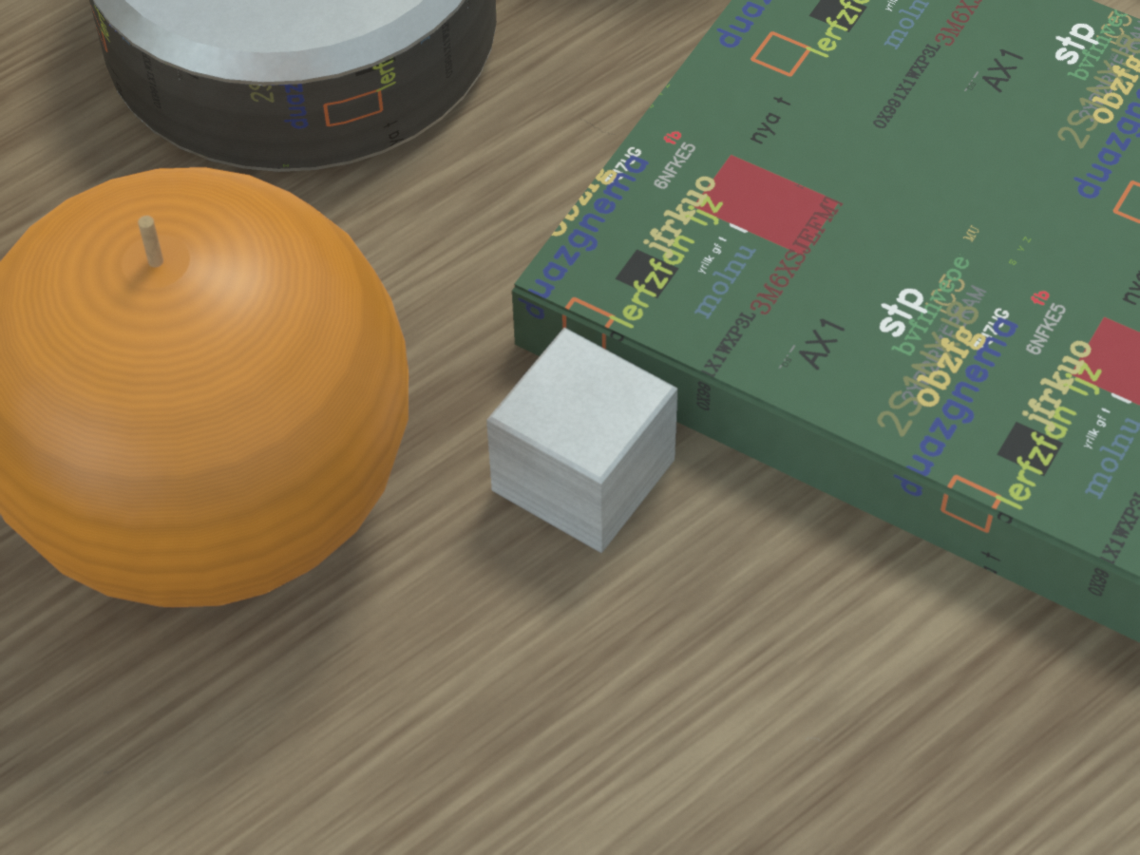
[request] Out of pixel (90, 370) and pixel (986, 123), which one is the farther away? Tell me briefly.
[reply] It's pixel (986, 123).
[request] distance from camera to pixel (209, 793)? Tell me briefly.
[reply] I'd say 409 mm.
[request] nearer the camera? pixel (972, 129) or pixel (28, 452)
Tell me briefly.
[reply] It looks like pixel (28, 452) is nearer.
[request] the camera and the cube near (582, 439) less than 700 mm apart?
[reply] Yes
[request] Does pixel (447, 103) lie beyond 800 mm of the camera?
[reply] No
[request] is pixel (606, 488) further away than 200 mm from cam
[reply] Yes
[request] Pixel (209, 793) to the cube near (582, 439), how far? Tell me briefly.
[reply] Close to 90 mm.
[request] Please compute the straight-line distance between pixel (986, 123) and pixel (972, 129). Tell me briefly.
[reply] Roughly 3 mm.
